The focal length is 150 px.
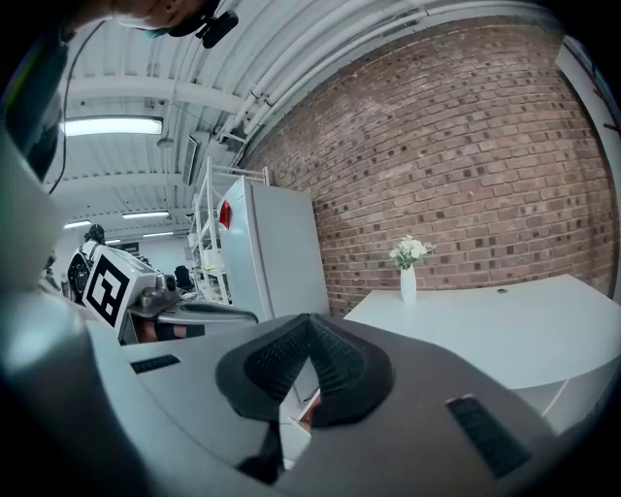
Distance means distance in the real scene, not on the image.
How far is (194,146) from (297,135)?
1.401 m

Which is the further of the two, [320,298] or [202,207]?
[202,207]

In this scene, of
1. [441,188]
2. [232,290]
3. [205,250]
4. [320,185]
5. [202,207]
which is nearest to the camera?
[441,188]

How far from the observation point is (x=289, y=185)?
53.21 inches

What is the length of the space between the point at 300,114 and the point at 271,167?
0.643m

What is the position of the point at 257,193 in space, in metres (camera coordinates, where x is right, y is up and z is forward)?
(-0.292, 0.274, 0.748)

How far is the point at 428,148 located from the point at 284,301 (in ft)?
3.826

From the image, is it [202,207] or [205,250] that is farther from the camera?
[202,207]

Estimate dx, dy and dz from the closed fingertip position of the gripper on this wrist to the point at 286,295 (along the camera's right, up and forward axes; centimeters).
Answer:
(-13.6, -23.7, 70.3)

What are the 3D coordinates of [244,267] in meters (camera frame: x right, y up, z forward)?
(-0.374, -0.126, 0.768)

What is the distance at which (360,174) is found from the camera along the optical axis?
0.884 meters

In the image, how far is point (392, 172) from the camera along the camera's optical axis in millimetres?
751

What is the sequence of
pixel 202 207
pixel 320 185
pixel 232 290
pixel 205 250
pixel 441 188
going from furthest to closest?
pixel 202 207
pixel 205 250
pixel 320 185
pixel 232 290
pixel 441 188

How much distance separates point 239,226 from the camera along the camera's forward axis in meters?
0.750

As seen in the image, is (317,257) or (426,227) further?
(317,257)

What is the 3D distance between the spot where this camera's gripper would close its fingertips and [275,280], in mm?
700

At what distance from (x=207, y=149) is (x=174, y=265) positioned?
17.698 feet

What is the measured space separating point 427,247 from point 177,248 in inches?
283.71

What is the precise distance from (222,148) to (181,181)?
5.333 feet

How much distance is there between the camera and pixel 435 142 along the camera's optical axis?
0.560 metres

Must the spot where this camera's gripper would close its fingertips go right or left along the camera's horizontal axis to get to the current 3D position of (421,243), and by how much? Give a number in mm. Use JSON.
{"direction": "right", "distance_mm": 602}

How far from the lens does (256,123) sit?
1.278 metres

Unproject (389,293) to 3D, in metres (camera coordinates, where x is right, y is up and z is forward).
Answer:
(0.461, -0.292, 0.800)

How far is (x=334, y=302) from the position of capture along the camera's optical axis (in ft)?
3.759

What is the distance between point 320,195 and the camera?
3.668 feet

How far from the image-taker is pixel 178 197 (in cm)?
305.6

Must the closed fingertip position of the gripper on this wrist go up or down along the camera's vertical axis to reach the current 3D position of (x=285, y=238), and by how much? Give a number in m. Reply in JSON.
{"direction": "up", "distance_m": 0.090}
